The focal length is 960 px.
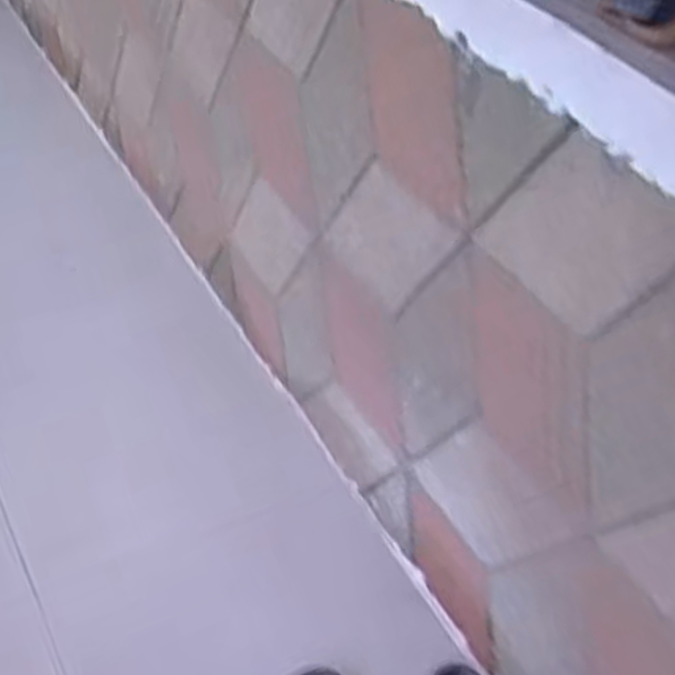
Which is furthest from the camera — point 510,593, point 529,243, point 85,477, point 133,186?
point 133,186

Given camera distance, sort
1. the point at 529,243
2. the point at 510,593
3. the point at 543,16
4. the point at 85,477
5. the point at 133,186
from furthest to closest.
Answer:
1. the point at 133,186
2. the point at 85,477
3. the point at 510,593
4. the point at 529,243
5. the point at 543,16

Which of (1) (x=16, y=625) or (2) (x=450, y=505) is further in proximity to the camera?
(1) (x=16, y=625)

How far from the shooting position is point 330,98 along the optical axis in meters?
1.515

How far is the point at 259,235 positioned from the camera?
5.969 feet

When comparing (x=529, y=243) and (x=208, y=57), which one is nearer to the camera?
(x=529, y=243)

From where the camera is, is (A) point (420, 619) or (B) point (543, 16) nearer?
(B) point (543, 16)

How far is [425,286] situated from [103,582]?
0.714m

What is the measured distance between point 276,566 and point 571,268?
0.748 metres

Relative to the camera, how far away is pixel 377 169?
1452mm

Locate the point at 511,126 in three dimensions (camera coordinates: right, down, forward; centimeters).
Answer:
(20.2, -24.8, 118.3)

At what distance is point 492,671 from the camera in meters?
1.464

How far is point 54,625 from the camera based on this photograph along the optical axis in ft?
4.765

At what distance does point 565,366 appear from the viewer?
1.208 meters

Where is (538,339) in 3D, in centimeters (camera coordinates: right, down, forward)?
(24.7, 0.5, 124.1)

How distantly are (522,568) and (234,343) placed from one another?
2.679 feet

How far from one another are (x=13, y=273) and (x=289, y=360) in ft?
2.389

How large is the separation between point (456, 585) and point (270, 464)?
435 mm

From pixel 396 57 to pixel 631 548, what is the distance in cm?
69.8

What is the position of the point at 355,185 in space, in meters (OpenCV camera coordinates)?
(0.024, -0.234, 1.511)

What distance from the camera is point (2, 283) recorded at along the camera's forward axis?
2085mm

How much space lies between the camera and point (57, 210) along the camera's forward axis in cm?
225.2

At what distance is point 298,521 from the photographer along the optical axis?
168.3 cm
